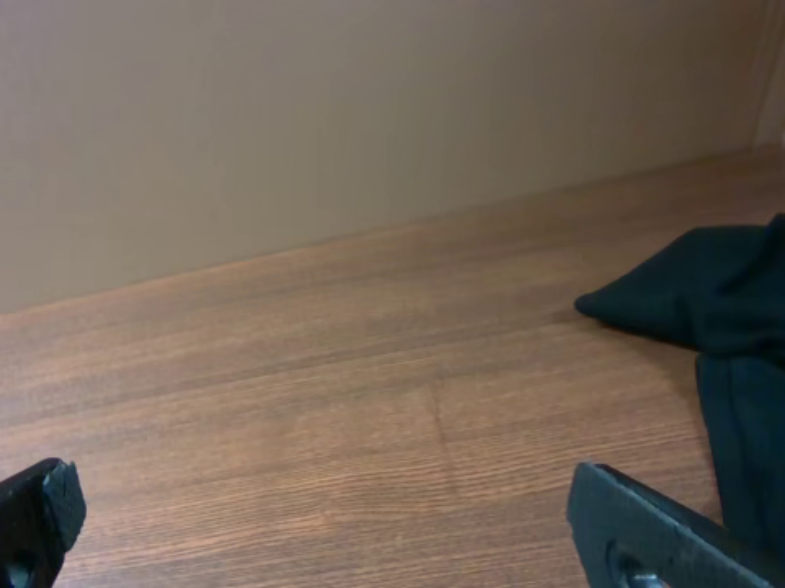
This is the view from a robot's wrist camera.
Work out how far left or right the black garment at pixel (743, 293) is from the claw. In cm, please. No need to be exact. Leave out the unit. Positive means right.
+28
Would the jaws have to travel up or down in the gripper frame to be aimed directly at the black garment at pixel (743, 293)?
down
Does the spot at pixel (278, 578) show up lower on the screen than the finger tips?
Yes
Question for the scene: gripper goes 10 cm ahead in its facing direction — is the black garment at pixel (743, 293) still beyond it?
Yes
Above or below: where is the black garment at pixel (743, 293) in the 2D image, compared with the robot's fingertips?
Above
